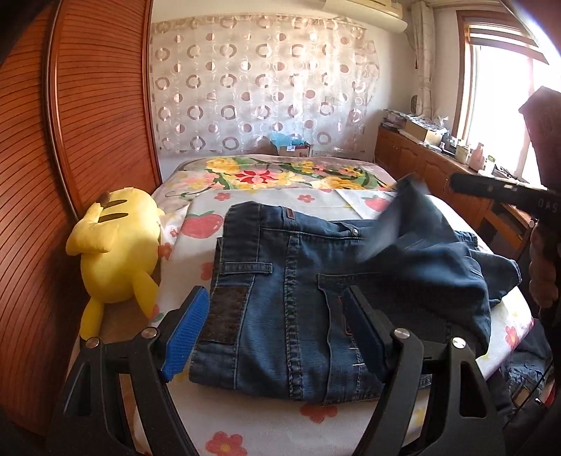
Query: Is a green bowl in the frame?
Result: no
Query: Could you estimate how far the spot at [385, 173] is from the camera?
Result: Roughly 1.406 metres from the viewpoint.
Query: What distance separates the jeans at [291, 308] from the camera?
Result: 0.201 metres.
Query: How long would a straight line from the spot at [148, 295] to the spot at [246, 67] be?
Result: My estimate is 1.974 metres.
